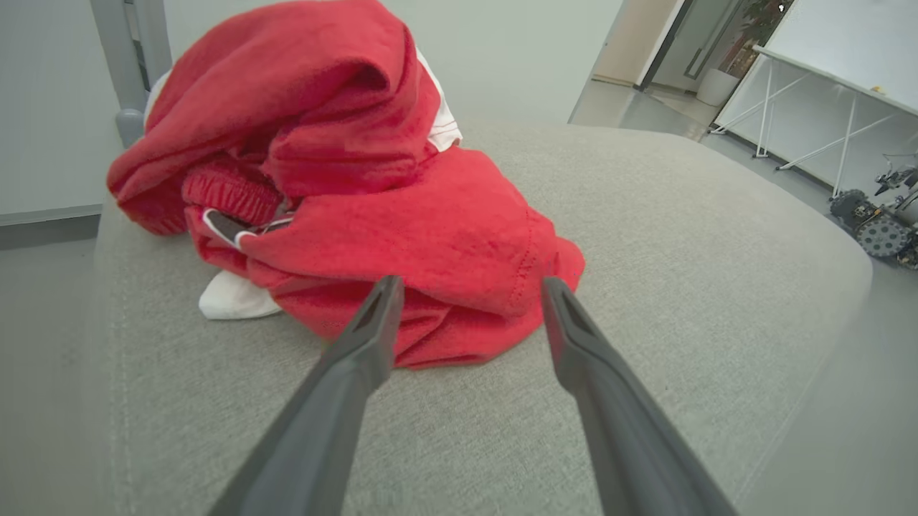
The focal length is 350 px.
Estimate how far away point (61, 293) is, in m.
0.50
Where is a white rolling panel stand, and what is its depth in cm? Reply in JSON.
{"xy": [776, 58], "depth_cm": 280.4}
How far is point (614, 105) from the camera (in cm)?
304.5
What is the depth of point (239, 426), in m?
0.15
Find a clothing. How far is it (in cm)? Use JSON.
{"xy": [297, 106], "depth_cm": 13.9}
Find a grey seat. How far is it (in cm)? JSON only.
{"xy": [725, 285], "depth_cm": 33.6}
